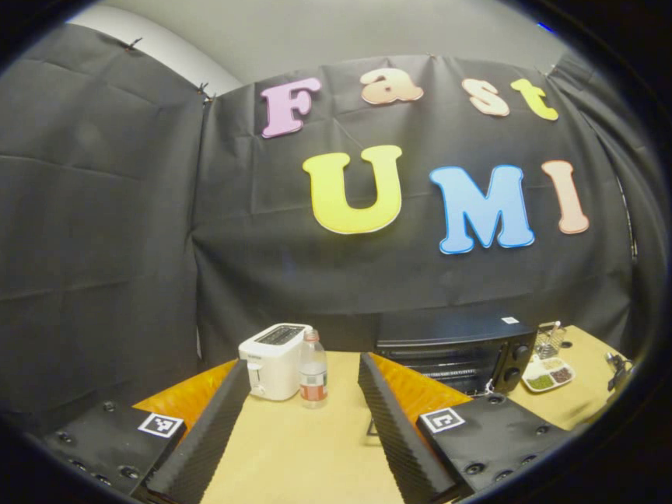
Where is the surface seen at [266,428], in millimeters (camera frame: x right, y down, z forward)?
(-129, 435, 394)

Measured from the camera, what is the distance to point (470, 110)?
0.716 m

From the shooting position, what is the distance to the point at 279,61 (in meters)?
1.859

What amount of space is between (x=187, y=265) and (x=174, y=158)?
54.3 centimetres

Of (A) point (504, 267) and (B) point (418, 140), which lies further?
(B) point (418, 140)

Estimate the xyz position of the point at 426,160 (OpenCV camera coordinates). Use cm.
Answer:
(32.5, -35.3, 77.4)

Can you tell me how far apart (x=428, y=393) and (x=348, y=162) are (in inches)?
34.00

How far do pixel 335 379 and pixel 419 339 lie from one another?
318 mm

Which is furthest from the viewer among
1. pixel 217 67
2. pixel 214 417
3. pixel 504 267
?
pixel 217 67

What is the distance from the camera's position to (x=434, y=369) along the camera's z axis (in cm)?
52.3

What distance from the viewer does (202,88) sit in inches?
40.36

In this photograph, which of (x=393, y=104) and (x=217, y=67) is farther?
(x=217, y=67)

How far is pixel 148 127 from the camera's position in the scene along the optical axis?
2.286ft

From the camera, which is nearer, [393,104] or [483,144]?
[483,144]

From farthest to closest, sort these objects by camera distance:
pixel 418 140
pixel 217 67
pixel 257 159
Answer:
pixel 217 67 > pixel 257 159 > pixel 418 140

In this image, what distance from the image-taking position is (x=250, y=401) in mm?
498

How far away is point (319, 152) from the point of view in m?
0.870

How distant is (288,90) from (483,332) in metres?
1.273

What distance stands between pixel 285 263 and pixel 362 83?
0.928 meters

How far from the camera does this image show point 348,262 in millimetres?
831

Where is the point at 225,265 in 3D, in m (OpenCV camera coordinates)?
(-0.435, 0.063, 0.912)

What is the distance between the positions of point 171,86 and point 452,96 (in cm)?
132.5

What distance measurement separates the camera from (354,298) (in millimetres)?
822
